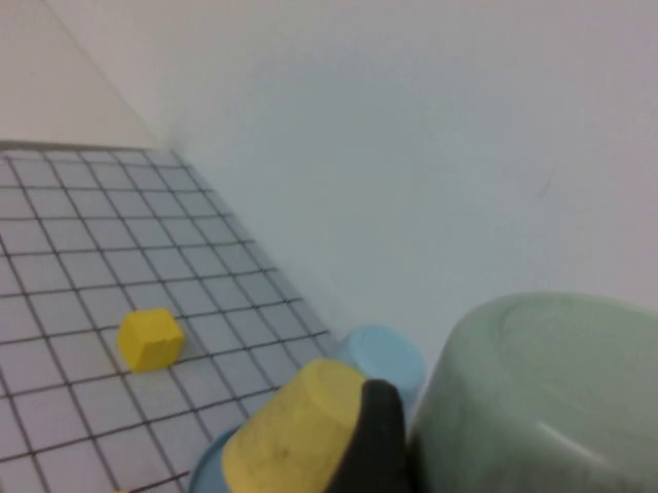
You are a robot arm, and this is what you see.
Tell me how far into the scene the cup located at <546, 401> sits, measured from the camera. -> 0.089 metres
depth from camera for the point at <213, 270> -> 0.628 metres
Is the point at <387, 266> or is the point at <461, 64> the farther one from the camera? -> the point at <387, 266>
